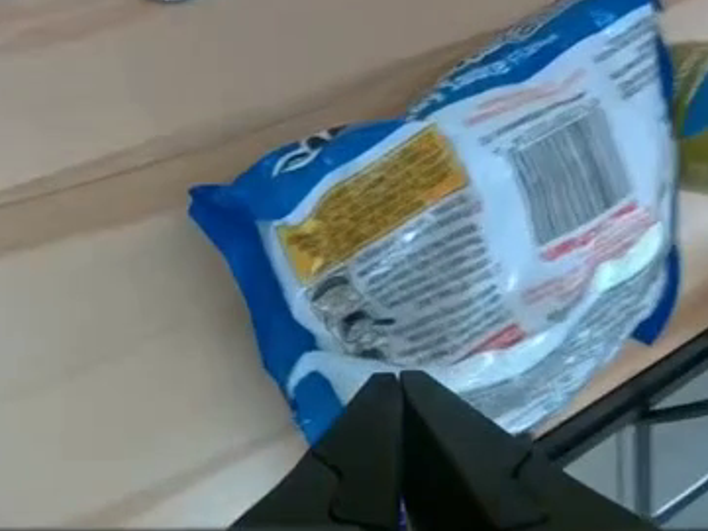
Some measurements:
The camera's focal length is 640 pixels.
### If I'm looking through this camera, how far away is point 151,181? In centimeters, please. Tell me briefly.
14.5 cm.

### How far is it from point 381,20 over to point 526,488? In centimeters, please. Tell me briefly.
Best guess: 13.0 cm.

### In terms of depth, which comes first from the camera: point 348,157 or point 381,20? Answer in a sentence.
Point 348,157 is closer to the camera.

### What's the distance from my viewpoint to point 526,488? In centimeters, please. Answer in a sentence.
It's about 6.5 cm away.

### what's the real distance point 151,181 to point 420,512
In centimeters, please. Tell me briefly.
approx 9.7 cm

